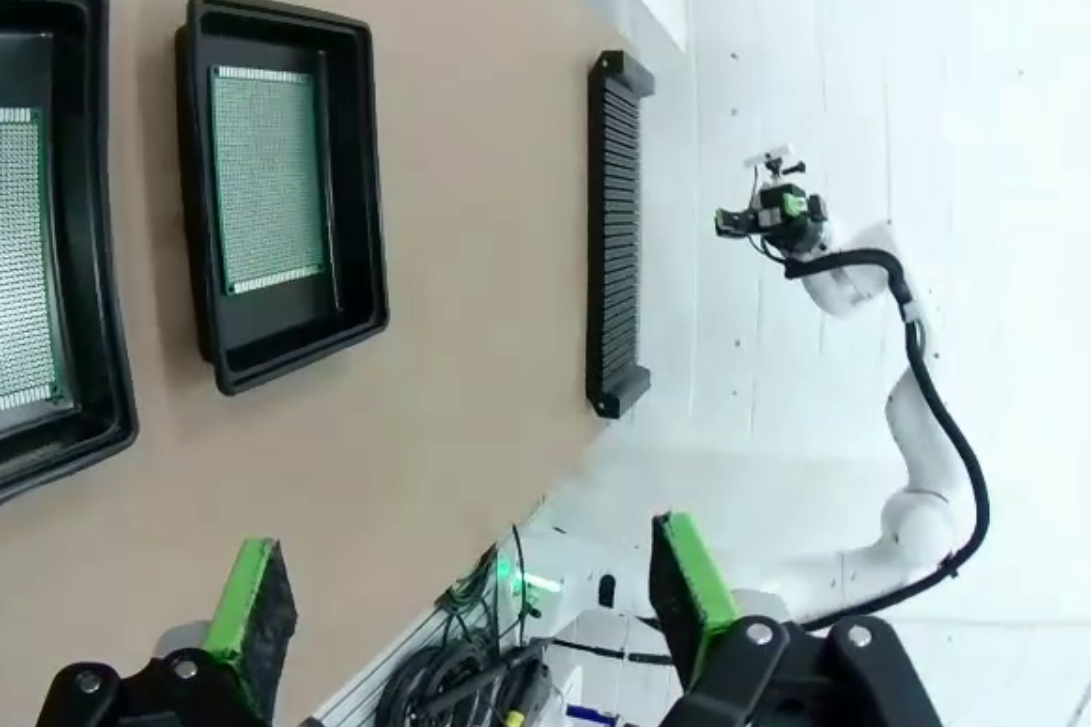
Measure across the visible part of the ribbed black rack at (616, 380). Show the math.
Physical span ≈ 46.9 cm
Edge pixels: (618, 416), (620, 51)
Apparent span = √((620 - 618)² + (416 - 51)²) = 365 px
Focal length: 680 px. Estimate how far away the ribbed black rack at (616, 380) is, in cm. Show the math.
Distance from the camera = focal length · physical span / apparent span = 680 · 46.9 / 365 = 87.4 cm
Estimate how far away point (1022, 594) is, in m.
1.585
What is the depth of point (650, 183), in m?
1.968
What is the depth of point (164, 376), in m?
0.297
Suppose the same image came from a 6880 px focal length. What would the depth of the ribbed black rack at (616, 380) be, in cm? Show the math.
Distance from the camera = focal length · physical span / apparent span = 6880 · 46.9 / 365 = 884.0 cm
